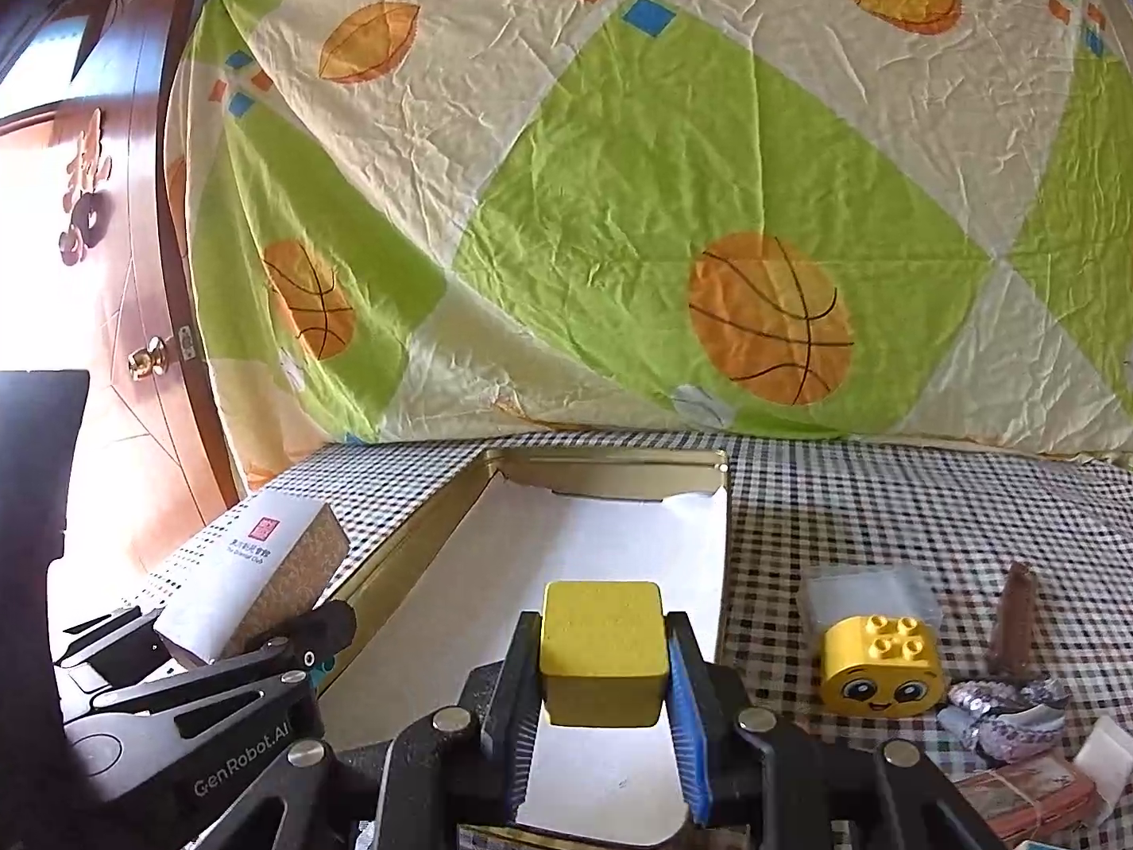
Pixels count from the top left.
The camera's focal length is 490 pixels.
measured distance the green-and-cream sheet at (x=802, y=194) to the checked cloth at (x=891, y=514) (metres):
0.28
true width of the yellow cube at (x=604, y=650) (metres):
0.03
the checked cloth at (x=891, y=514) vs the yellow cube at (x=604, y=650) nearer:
yellow cube
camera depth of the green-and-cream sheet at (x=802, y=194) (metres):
0.34
